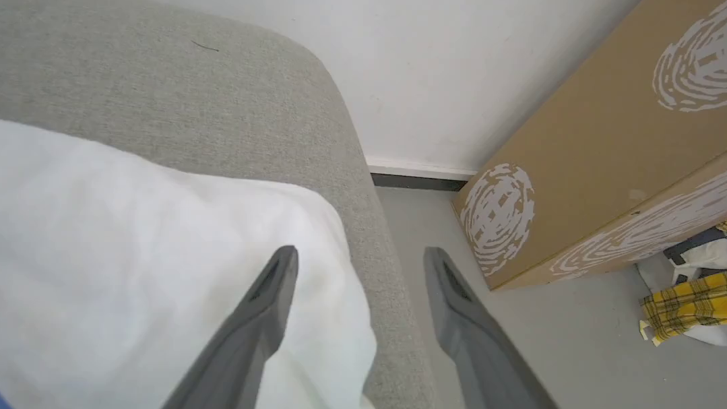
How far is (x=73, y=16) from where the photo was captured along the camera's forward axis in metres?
0.25

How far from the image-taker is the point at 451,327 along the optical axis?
8.2 cm

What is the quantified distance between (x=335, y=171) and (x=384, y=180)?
1.635 feet

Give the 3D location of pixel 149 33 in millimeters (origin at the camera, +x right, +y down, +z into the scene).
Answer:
(-175, -140, 269)

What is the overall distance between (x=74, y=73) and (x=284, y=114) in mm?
137

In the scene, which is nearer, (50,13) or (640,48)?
(50,13)

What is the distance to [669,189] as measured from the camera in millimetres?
411

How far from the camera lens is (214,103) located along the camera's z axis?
0.24 metres

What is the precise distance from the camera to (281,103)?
277 mm

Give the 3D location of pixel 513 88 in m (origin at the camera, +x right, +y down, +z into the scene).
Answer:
(0.284, -0.220, 0.636)

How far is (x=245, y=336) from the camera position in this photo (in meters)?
0.07

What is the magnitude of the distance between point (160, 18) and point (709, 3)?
59.8 cm

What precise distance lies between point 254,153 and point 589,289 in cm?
89.2

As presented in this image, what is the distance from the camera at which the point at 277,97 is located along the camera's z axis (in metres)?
0.28

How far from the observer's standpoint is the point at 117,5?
0.28 metres

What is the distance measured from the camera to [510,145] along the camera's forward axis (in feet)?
2.11

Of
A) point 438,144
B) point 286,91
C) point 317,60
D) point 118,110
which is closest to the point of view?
point 118,110

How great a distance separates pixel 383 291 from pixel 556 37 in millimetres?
583

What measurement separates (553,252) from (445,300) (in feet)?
1.81

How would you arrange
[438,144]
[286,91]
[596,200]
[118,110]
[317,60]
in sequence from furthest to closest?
[438,144]
[596,200]
[317,60]
[286,91]
[118,110]

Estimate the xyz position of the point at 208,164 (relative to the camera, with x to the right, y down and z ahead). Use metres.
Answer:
(-0.094, -0.024, 0.201)

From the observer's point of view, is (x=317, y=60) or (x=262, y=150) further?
(x=317, y=60)

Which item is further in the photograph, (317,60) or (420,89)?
(420,89)
